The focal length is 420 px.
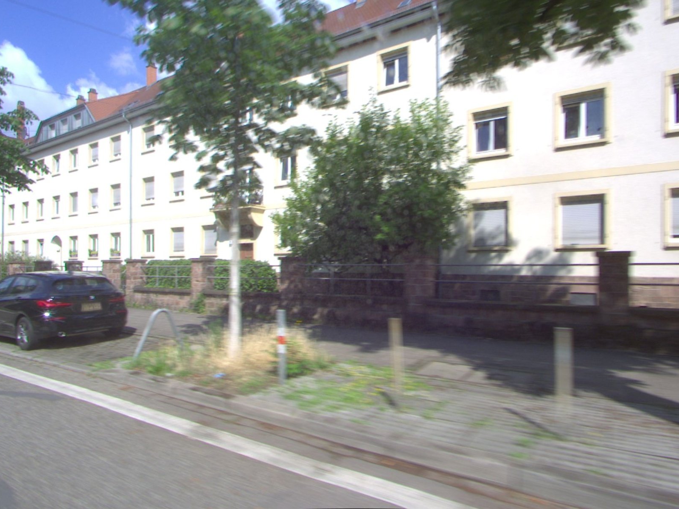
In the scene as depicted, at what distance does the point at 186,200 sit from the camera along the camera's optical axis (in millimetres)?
23114

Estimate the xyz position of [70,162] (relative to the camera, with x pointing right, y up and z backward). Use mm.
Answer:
(-19372, 6385, -30968)

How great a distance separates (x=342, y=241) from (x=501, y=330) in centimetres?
682

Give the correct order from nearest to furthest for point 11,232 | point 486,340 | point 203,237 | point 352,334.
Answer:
point 486,340, point 352,334, point 203,237, point 11,232

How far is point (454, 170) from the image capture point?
11.8 meters

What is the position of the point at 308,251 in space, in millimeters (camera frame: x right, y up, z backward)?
(-974, 82, -13501)

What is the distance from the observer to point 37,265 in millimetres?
19356

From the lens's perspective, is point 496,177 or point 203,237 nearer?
point 496,177

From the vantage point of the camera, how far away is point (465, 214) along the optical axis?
46.7 ft

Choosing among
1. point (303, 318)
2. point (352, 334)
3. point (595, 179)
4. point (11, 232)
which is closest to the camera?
point (352, 334)

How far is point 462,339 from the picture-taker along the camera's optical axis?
797cm

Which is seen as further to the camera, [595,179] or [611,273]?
[595,179]

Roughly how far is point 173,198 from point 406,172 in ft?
49.8

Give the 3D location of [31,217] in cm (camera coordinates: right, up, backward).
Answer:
(-2494, 289, -3484)

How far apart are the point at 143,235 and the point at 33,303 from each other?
60.9ft

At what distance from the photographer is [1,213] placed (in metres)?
38.2

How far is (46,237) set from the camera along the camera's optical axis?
1293 inches

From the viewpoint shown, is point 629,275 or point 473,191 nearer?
point 629,275

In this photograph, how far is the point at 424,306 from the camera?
869 cm

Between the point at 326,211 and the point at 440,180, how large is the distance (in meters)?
4.18

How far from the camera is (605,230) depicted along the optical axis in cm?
1196

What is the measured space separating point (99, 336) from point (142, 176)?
18382 millimetres

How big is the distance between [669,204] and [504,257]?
4.54 meters
